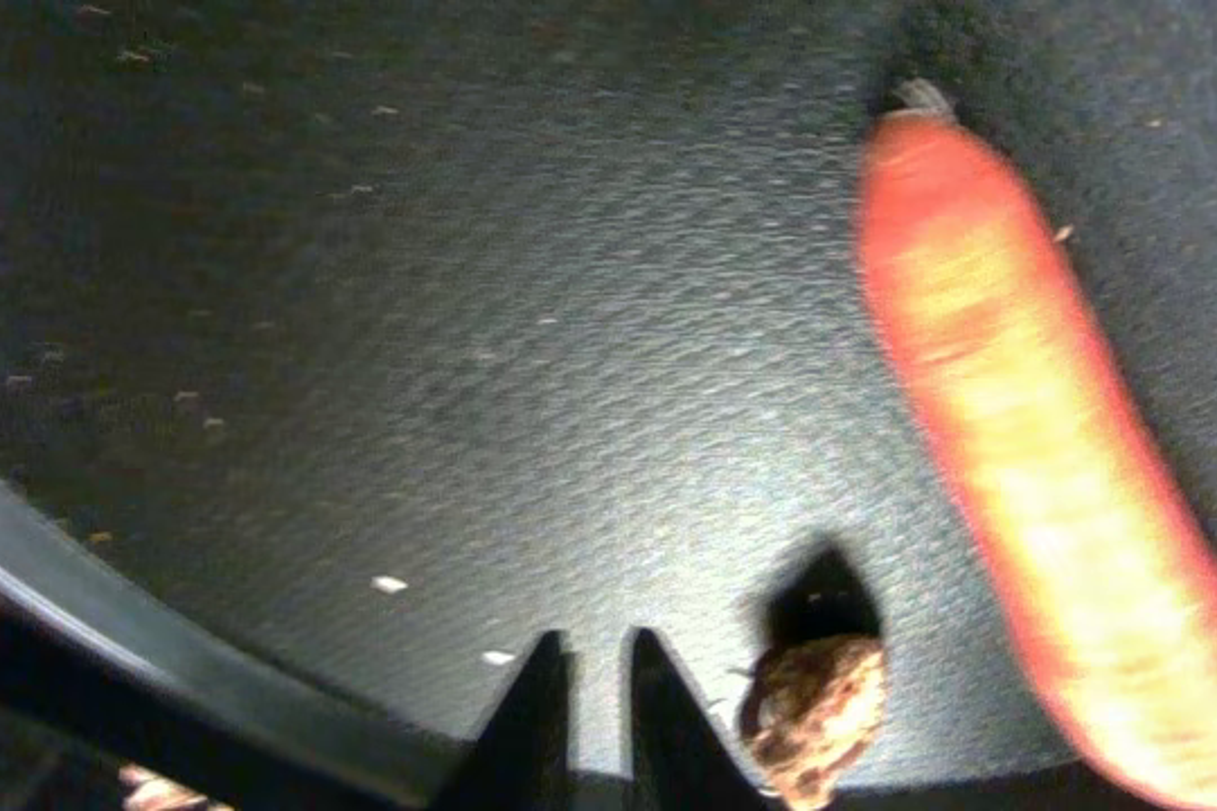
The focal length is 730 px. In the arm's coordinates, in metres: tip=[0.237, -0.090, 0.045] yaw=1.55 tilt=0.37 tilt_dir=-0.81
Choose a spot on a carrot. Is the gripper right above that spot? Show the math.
Carrot: pixel (1157, 672)
Where the gripper would land: (676, 414)
Gap right in the picture ~ 0.082 m
Gap up in the picture ~ -0.016 m
Picture right, in the arm's axes = (cos(yaw), sin(yaw)) = (cos(1.55), sin(1.55)) = (0.021, 1.000)
Picture up, in the arm's axes = (-sin(yaw), cos(yaw)) = (-1.000, 0.021)
Move = gap right * picture right + gap up * picture up = 0.082 * (0.021, 1.000) + (-0.016) * (-1.000, 0.021) = (0.018, 0.082) m
Goal = tip + move = (0.237, -0.090) + (0.018, 0.082) = (0.255, -0.008) m
Length of the move = sqrt(0.018**2 + 0.082**2) = 0.084 m
Lined up (within 0.02 m)? 0.084 >= 0.02, so no
